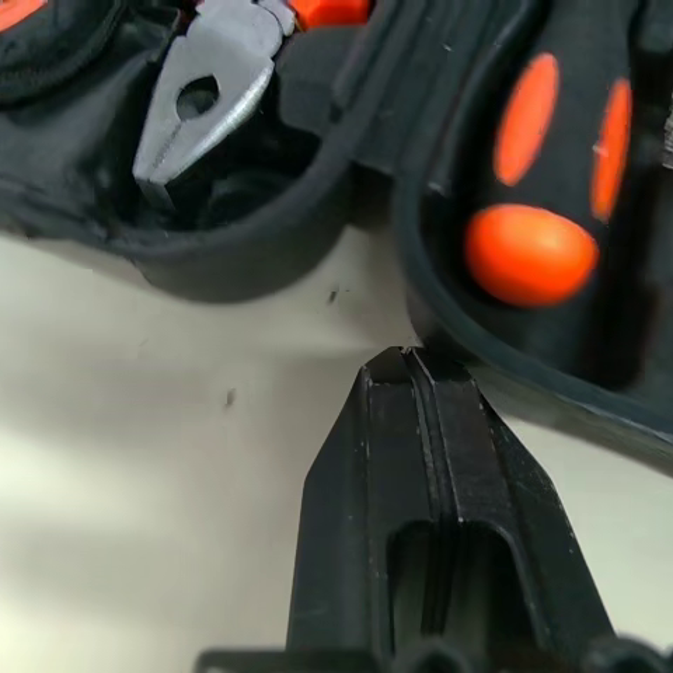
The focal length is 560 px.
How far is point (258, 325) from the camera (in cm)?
10.8
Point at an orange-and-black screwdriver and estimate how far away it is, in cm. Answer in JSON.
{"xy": [534, 241], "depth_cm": 8.6}
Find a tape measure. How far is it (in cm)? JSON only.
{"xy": [4, 49], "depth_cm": 10.1}
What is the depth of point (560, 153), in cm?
8.9
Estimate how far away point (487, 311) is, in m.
0.092
